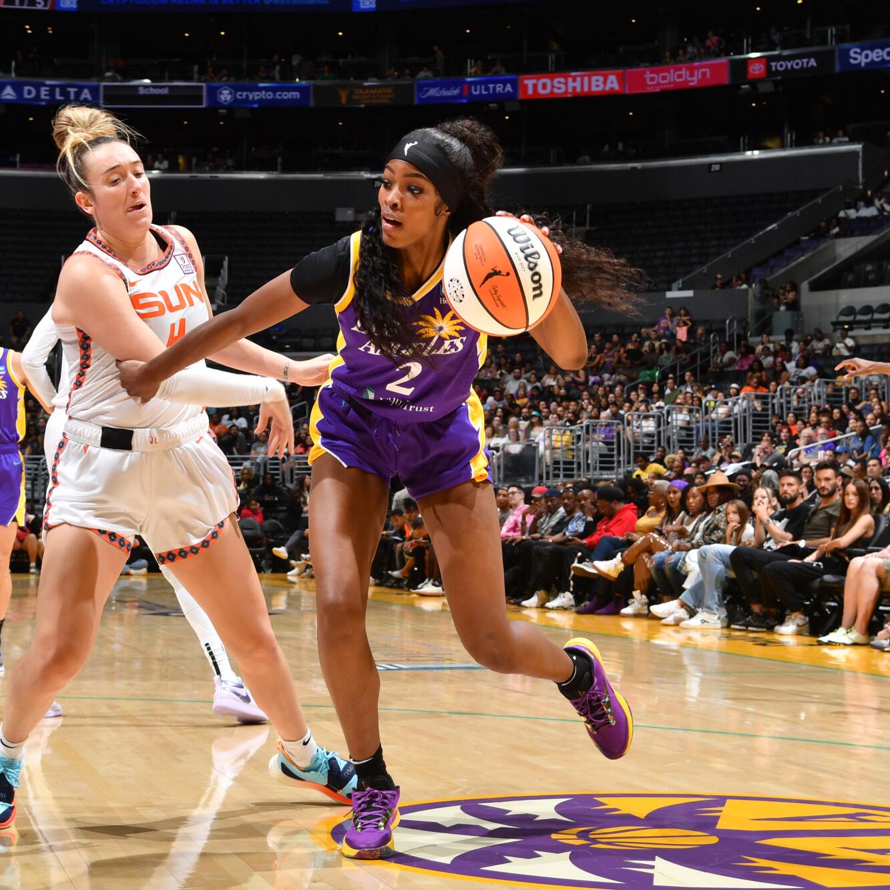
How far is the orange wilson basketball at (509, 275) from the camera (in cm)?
310.4
